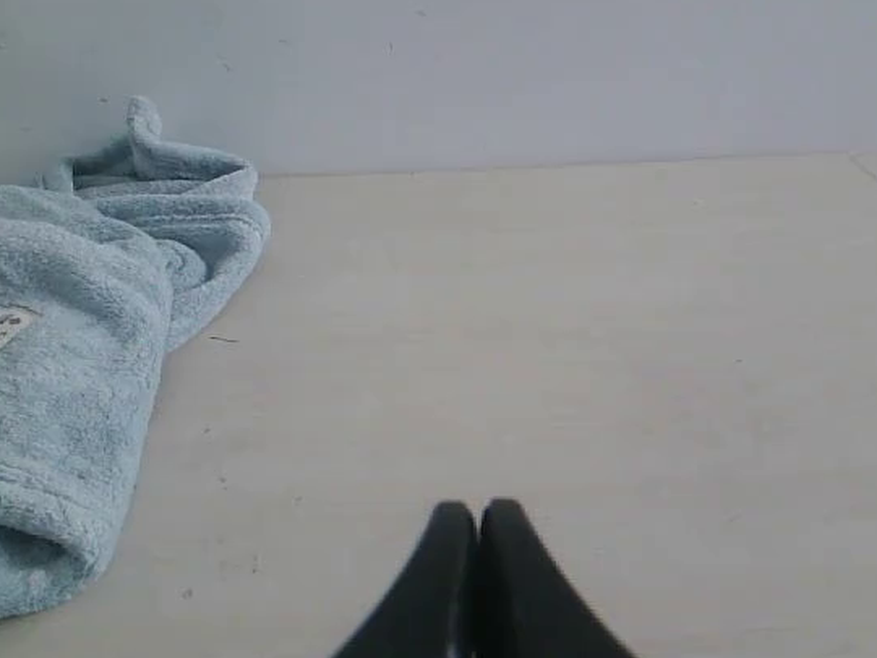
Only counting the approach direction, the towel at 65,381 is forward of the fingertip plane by 25 cm.
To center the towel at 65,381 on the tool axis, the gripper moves 19 cm left and 8 cm down.
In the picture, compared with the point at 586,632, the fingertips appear higher.
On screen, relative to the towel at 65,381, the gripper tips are lower.
